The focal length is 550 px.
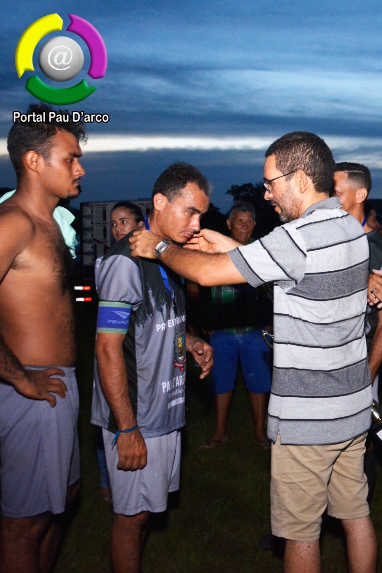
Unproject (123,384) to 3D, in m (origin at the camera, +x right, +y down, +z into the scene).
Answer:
(-0.34, 0.49, 2.76)

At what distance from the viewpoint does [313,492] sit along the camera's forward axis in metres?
2.73

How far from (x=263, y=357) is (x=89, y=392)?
3068mm

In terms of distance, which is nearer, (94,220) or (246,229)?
(246,229)

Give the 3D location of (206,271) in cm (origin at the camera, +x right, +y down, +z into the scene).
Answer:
(7, -7, 256)

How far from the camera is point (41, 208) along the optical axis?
9.20ft

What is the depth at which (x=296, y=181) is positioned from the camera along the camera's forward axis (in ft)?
9.07

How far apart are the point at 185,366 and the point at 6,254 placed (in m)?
1.24

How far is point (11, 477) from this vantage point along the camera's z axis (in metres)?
2.67

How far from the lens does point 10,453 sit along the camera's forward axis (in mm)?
2658

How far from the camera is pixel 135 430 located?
281 centimetres

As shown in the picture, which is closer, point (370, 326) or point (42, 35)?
point (370, 326)

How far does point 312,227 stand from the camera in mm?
2496

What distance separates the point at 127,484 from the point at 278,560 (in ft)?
5.19

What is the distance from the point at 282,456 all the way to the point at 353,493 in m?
0.51

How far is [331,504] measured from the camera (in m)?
2.95

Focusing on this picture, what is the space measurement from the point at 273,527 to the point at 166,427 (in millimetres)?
743

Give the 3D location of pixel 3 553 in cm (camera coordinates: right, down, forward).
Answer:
(-90, 128, 262)

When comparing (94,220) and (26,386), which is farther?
(94,220)

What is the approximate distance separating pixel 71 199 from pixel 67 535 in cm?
257

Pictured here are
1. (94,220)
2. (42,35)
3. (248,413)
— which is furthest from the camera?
(94,220)

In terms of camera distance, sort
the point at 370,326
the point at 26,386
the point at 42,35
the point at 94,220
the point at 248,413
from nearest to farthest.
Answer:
the point at 26,386
the point at 370,326
the point at 42,35
the point at 248,413
the point at 94,220

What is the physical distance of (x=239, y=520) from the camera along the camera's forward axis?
434 centimetres
